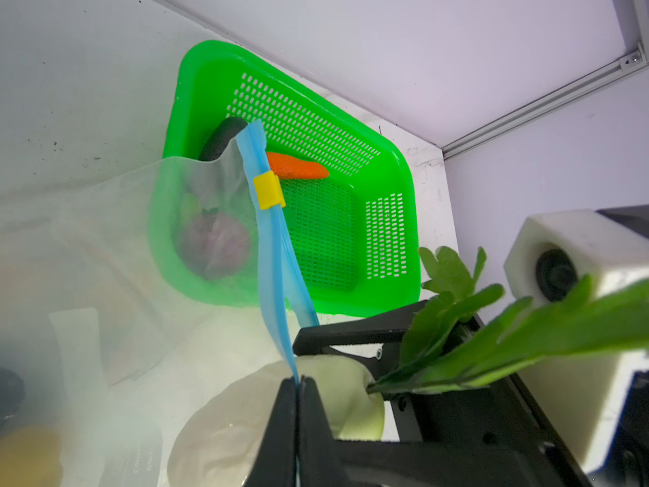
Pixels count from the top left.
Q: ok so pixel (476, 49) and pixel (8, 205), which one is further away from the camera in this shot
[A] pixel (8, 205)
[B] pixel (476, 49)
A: B
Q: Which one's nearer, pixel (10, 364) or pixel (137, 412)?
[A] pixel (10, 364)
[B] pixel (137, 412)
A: A
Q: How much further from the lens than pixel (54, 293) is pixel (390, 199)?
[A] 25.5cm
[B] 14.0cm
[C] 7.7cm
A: A
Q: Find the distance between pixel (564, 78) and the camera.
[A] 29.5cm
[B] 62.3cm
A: B
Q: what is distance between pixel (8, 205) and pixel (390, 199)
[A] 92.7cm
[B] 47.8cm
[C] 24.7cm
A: B
